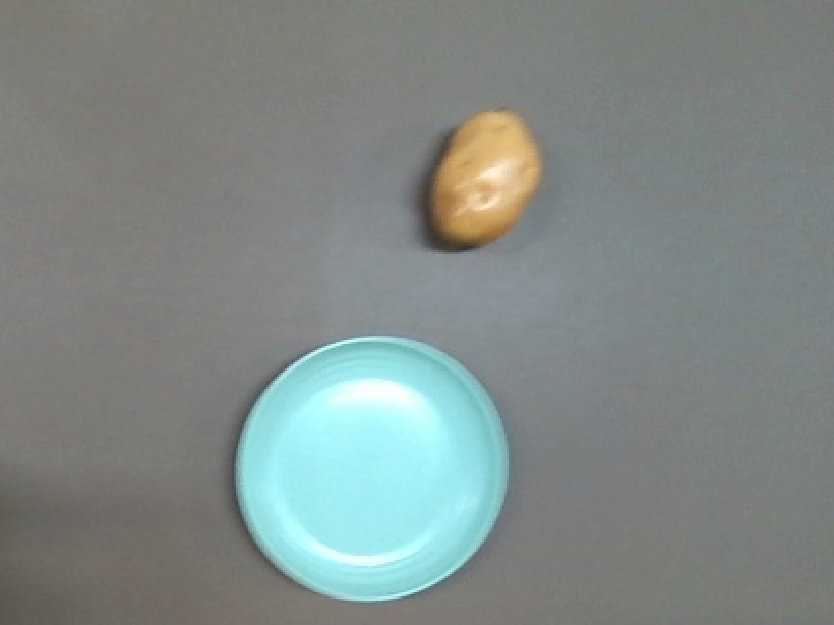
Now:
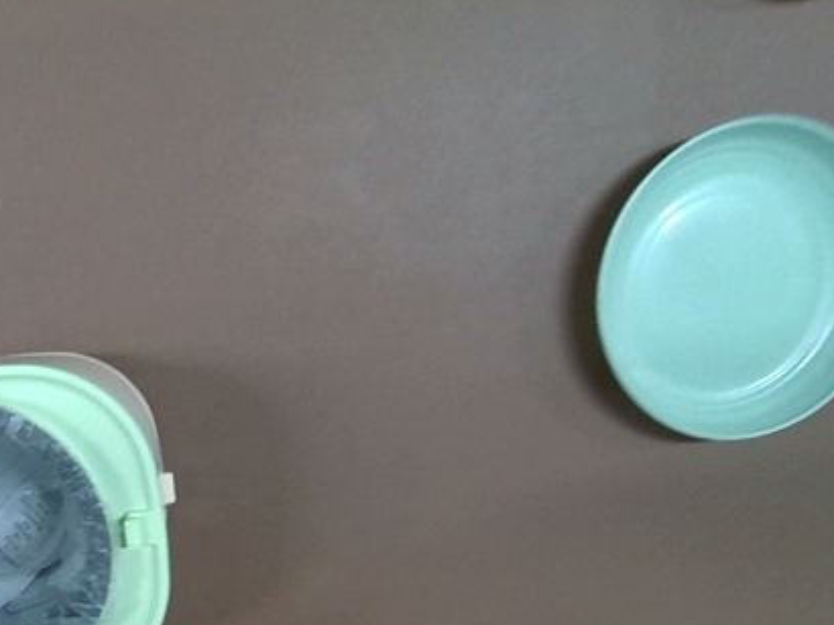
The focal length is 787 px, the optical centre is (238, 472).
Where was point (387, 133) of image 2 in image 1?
[99, 292]
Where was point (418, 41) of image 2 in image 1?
[133, 227]
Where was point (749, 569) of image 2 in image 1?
out of view
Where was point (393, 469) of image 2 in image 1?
[66, 562]
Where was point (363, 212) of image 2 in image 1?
[70, 349]
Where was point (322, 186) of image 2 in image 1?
[40, 322]
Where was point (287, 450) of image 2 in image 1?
out of view
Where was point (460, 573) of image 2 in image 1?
out of view
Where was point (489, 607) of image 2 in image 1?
out of view
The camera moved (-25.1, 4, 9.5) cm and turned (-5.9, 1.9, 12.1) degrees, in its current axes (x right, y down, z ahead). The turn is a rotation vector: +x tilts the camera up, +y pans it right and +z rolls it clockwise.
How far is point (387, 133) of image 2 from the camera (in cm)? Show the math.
In image 1: (99, 292)
Lens distortion: small
With the camera's turn undone = (99, 292) rotated by (5.9, -1.9, -12.1) degrees = (23, 241)
Disparity in x = 23 - 387 = -364 px
Pixels from centre = 23 - 238 = -215 px
Depth = (focal length * move right - pixels from centre * move ahead) / disparity = (787 * (-25.1) - (-215) * 9.5) / (-364) = (-19753.7 - (-2042.5)) / (-364) = -17711.2 / (-364) = 48.7 cm
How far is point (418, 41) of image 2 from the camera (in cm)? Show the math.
In image 1: (133, 227)
Lens distortion: small
With the camera's turn undone = (133, 227) rotated by (5.9, -1.9, -12.1) degrees = (42, 166)
Disparity in x = 42 - 418 = -376 px
Pixels from centre = 42 - 238 = -196 px
Depth = (focal length * move right - pixels from centre * move ahead) / disparity = (787 * (-25.1) - (-196) * 9.5) / (-376) = (-19753.7 - (-1862)) / (-376) = -17891.7 / (-376) = 47.6 cm
